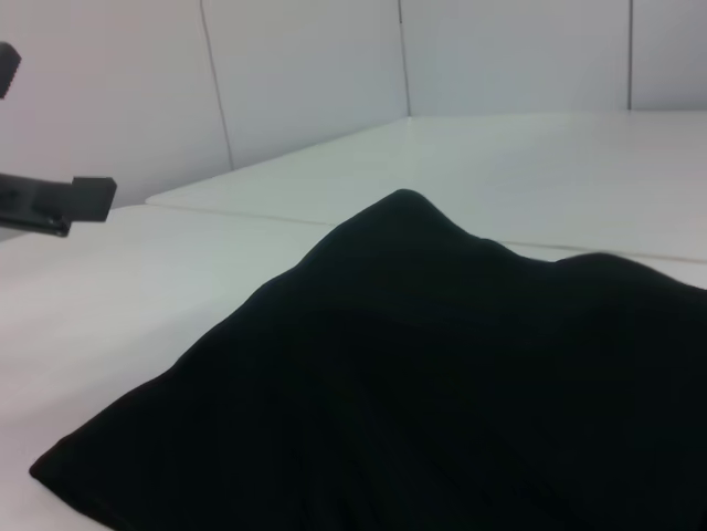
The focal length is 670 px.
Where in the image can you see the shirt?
(443, 377)

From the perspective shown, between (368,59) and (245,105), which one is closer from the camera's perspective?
(245,105)

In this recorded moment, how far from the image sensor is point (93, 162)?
84.6 cm

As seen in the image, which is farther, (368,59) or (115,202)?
(368,59)

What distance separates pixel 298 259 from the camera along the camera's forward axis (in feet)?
1.76

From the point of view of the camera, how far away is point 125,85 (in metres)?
0.86

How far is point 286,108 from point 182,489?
84.3cm

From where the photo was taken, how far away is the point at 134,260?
598mm

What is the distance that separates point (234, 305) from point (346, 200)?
275 millimetres

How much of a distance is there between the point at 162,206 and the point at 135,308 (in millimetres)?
338

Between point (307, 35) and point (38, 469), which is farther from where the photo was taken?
point (307, 35)

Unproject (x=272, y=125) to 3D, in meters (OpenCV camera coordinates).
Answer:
(-0.135, -0.218, 1.030)

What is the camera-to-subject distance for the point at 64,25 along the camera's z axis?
2.611 feet

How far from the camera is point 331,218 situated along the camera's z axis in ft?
2.12

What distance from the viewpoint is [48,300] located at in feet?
1.72

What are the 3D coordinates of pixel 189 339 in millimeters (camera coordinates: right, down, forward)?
(-106, 44, 417)

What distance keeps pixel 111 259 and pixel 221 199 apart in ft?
0.68

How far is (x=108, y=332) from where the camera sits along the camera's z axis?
1.462 feet
